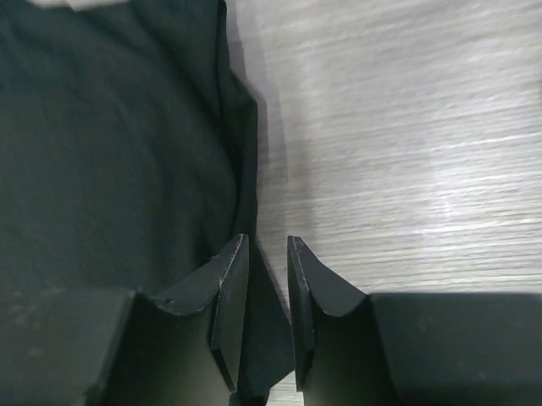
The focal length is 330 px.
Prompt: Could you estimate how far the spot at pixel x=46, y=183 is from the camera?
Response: Looks like 18.5 centimeters.

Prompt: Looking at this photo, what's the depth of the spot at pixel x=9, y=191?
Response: Close to 19.0 centimeters.

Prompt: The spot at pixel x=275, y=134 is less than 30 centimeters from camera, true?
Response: Yes.

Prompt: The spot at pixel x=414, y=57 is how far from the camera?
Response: That's 14.7 centimeters.

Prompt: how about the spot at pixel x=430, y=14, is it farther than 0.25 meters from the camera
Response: No.

